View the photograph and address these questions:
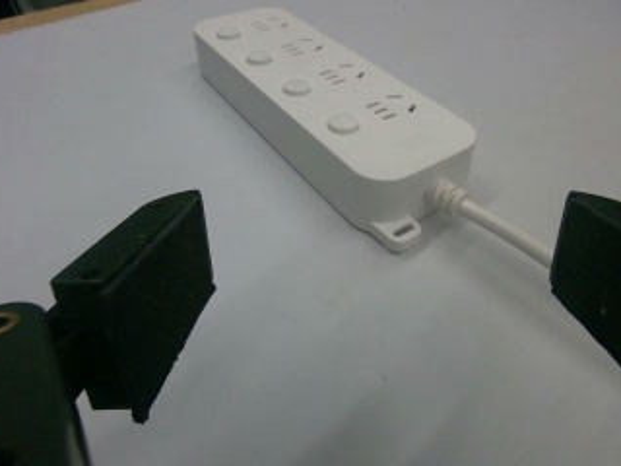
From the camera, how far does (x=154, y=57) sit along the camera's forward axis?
330mm

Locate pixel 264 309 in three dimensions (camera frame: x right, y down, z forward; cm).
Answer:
(-1.7, 3.0, 16.9)

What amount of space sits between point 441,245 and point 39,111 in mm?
261

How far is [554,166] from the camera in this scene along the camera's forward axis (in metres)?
0.219

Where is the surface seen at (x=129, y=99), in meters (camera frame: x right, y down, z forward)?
(-0.117, -0.086, 0.286)

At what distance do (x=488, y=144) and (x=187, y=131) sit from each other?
0.581 ft

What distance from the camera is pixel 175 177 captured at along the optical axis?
228 mm

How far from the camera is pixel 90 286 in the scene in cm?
6.7

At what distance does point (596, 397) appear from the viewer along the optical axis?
0.134 m

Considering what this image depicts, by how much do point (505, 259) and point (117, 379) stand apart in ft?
0.519

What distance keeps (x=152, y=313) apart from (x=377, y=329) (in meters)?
0.099

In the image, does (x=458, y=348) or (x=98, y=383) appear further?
(x=458, y=348)

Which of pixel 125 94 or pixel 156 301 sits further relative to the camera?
pixel 125 94

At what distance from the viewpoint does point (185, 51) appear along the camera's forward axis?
335 mm

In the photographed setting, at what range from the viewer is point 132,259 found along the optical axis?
0.075 m

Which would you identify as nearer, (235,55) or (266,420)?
(266,420)

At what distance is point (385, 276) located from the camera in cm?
17.5
